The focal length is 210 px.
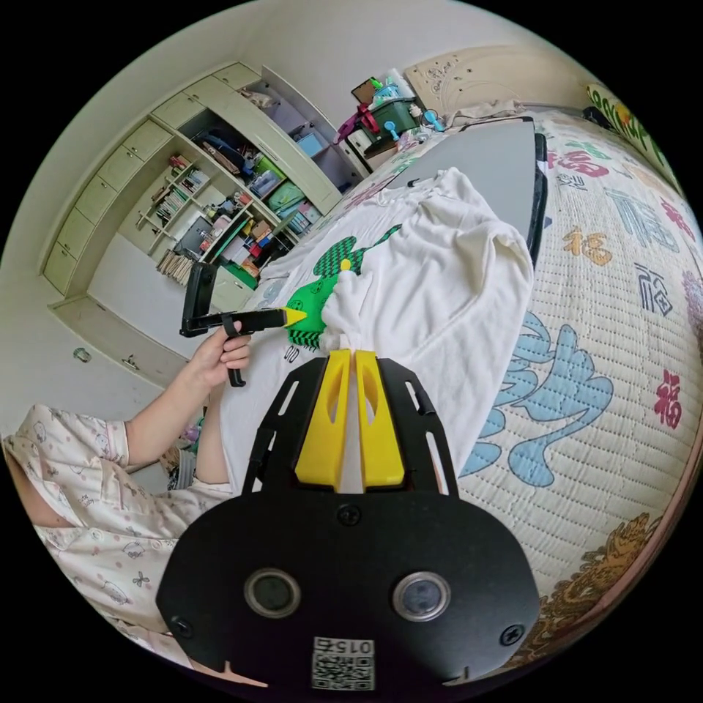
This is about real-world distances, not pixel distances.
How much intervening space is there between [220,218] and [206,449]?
2.821 meters

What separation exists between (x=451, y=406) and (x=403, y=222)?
1.252 feet

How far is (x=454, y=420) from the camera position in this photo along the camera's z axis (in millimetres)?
166

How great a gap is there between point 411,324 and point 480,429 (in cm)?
13.5

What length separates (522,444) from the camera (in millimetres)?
131

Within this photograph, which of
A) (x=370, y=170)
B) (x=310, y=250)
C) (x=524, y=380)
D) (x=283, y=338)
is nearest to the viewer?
(x=524, y=380)

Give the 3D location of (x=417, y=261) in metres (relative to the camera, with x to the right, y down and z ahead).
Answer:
(0.101, -0.140, 0.275)

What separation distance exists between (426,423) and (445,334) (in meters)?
0.155

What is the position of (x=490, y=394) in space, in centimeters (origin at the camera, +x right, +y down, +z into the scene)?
(12.8, 3.4, 16.1)

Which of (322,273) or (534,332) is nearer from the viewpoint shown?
(534,332)

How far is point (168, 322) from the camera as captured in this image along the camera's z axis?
2549mm

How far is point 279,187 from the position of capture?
7.129 feet

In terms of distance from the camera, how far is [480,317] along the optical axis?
19.0 centimetres

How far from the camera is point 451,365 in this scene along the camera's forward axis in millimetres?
190

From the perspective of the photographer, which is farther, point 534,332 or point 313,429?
point 534,332

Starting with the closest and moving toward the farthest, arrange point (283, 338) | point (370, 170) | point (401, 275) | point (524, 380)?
point (524, 380) < point (401, 275) < point (283, 338) < point (370, 170)

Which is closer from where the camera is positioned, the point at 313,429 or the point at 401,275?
the point at 313,429

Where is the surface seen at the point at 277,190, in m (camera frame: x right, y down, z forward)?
(-0.975, -2.250, 2.181)

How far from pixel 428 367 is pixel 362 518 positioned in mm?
179

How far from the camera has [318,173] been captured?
2260mm

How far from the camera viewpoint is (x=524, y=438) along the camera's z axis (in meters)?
0.133

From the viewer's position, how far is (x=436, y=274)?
0.245m

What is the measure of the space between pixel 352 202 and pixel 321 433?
3.515 ft
